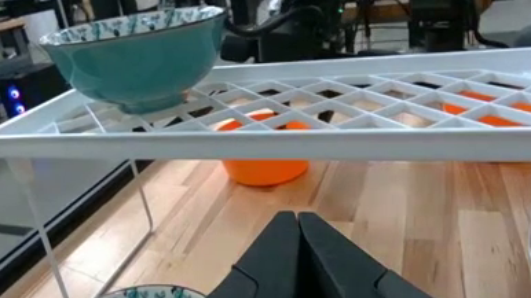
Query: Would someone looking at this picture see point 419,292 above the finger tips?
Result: no
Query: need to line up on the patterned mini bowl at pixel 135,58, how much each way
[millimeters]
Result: left 84 millimeters / up 22 millimeters
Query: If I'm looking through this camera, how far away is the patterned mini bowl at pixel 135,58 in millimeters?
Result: 257 millimeters
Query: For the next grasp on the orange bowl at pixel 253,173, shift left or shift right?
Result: left
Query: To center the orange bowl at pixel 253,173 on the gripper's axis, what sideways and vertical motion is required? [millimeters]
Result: left 20 millimeters / down 116 millimeters
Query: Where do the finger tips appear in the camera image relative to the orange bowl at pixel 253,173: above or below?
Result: below
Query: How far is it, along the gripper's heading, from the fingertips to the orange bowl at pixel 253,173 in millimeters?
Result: 330 millimeters
